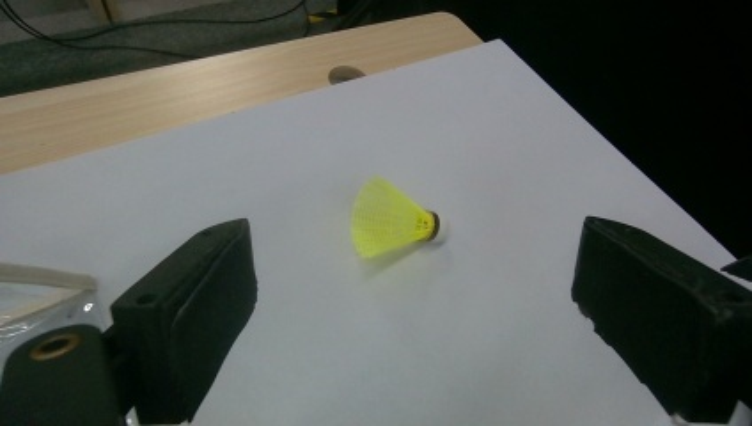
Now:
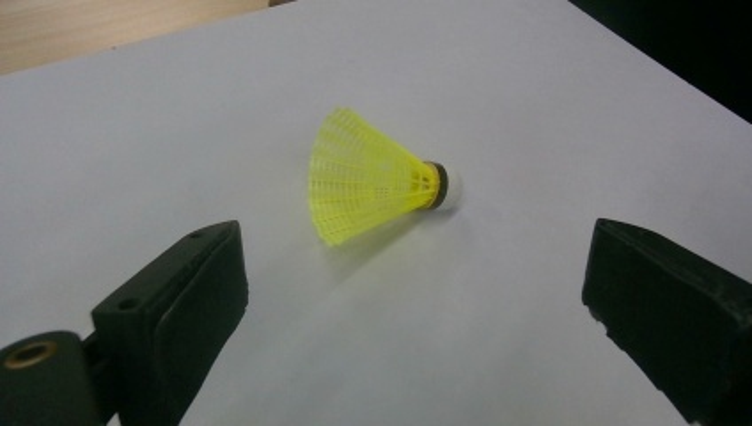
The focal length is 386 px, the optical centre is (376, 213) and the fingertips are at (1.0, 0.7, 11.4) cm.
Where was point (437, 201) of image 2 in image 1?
[431, 236]
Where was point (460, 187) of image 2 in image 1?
[447, 229]
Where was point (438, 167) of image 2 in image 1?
[434, 215]
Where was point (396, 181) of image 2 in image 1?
[407, 220]
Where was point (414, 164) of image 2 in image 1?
[418, 211]
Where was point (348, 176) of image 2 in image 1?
[377, 214]
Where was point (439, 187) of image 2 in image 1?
[433, 228]
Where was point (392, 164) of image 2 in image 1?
[405, 209]
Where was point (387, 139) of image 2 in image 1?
[403, 197]
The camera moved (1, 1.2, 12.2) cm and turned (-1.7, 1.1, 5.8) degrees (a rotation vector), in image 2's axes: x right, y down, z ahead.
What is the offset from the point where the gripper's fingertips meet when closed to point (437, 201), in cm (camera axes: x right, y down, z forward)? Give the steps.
Match in image 1: (431, 236)
Lens distortion: small
Without the rotation = (431, 236) rotated by (1.7, -1.1, -5.8) degrees = (425, 219)
Disparity in y = 219 - 201 = 18 px
Pixels from centre = 219 - 213 = 6 px
Depth = (focal length · move down - pixels from centre · move ahead) / disparity = (386 · 1.2 - 6 · 12.2) / 18 = (463.2 - 73.2) / 18 = 390 / 18 = 21.7 cm
Right of the camera = (x - centre x) · depth / focal length = (437 - 376) · 21.7 / 386 = 3.4 cm
Down from the camera = (y - centre y) · depth / focal length = (201 - 213) · 21.7 / 386 = -0.7 cm
Offset = (right, down, depth) - fingertips = (3.4, -0.7, 21.7) - (1.0, 0.7, 11.4) = (2.4, -1.4, 10.3) cm
If I closed now, would that point be between the fingertips? no
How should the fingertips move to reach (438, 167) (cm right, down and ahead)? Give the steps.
Match in image 1: (434, 215)
Lens distortion: small
Without the rotation = (434, 215) rotated by (1.7, -1.1, -5.8) degrees = (426, 198)
Disparity in y = 198 - 167 = 31 px
Pixels from centre = 198 - 213 = -15 px
Depth = (focal length · move down - pixels from centre · move ahead) / disparity = (386 · 1.2 - (-15) · 12.2) / 31 = (463.2 - (-183)) / 31 = 646.2 / 31 = 20.8 cm
Right of the camera = (x - centre x) · depth / focal length = (438 - 376) · 20.8 / 386 = 3.3 cm
Down from the camera = (y - centre y) · depth / focal length = (167 - 213) · 20.8 / 386 = -2.5 cm
Offset = (right, down, depth) - fingertips = (3.3, -2.5, 20.8) - (1.0, 0.7, 11.4) = (2.3, -3.2, 9.4) cm
If I closed now, would that point be between the fingertips? no
